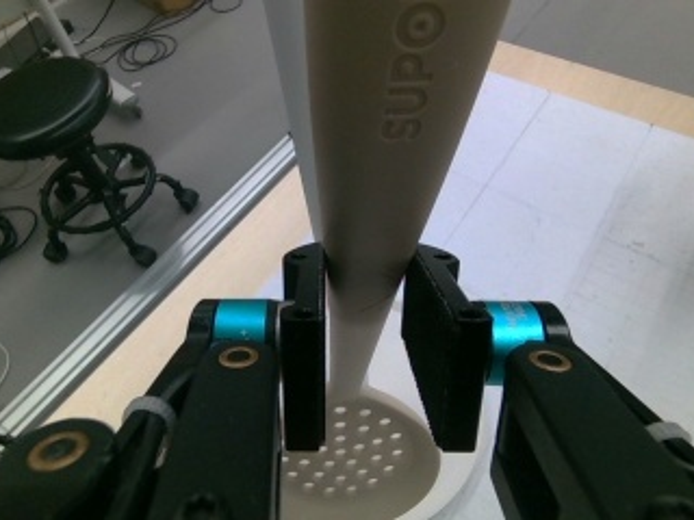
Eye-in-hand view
[request] Guess how far the point at (590, 254) is from the lens. Answer in meters. Answer in JSON.
[reply] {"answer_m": 0.49}
[request] is the point at (235, 128) further away than 0.66 metres from cam
Answer in JSON.
[reply] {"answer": true}
[request] Of the point at (90, 276) and the point at (276, 83), which lies nearer to the camera? Answer in JSON.
[reply] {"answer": "point at (90, 276)"}
[request] what's the real distance the point at (235, 128) to the point at (590, 254)
Answer in meters. Answer in JSON.
[reply] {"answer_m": 1.32}
[request] Please tell me the depth of the point at (597, 55) as seen from the camera. Answer in meters. Answer in JSON.
[reply] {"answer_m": 1.66}
[request] What distance is the point at (139, 139) from the camera at? Answer in meters. Answer in JSON.
[reply] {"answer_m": 1.57}
